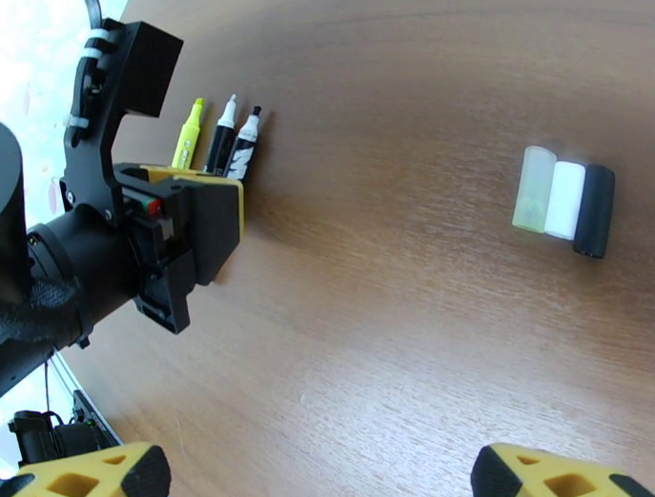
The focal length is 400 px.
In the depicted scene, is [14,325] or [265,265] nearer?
[14,325]

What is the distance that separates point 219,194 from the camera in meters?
0.20

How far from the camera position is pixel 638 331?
12.9cm

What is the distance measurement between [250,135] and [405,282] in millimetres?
147

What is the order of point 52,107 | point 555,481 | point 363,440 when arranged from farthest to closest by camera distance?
point 52,107 → point 363,440 → point 555,481

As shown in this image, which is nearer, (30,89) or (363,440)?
(363,440)

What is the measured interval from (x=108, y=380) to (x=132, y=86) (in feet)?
1.27

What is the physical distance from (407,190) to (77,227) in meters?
0.16

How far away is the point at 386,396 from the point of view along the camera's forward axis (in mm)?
199

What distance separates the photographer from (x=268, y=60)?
0.28 m

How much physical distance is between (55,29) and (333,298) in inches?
26.95

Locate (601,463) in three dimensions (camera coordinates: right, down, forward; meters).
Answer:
(0.125, 0.097, 0.128)

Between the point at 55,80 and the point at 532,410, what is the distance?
2.524 ft

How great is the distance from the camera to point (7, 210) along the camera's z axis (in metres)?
0.08

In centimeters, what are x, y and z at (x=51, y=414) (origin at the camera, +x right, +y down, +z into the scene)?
(-35.4, 20.7, 38.1)

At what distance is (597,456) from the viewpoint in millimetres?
130

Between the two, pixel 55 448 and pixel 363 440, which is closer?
pixel 363 440

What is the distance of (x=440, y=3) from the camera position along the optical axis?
196 mm

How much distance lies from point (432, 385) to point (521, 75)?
16.1cm

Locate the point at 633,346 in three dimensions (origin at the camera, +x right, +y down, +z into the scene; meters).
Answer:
(0.132, 0.041, 0.129)

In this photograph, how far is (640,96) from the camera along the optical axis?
13.0 cm

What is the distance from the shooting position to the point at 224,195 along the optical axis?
20.4 cm

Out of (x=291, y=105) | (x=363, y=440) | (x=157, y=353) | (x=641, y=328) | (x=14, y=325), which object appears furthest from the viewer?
(x=157, y=353)
